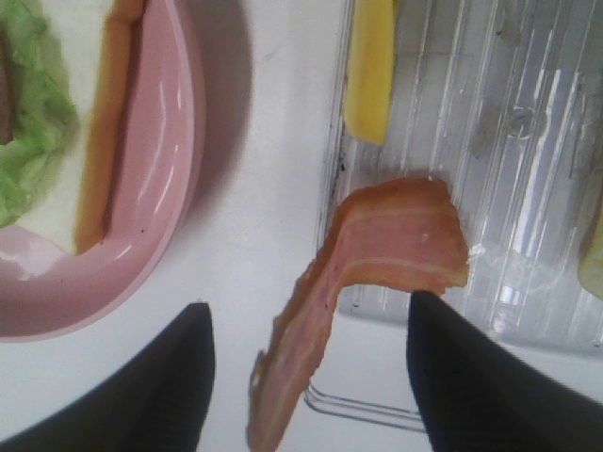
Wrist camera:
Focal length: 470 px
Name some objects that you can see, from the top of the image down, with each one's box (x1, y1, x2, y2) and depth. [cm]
pink plate: [0, 0, 204, 341], 21.4 cm
white bread slice: [17, 0, 143, 255], 16.4 cm
clear plastic tray: [306, 0, 603, 429], 16.9 cm
green lettuce leaf: [0, 0, 77, 227], 17.2 cm
brown food piece: [0, 36, 14, 145], 16.9 cm

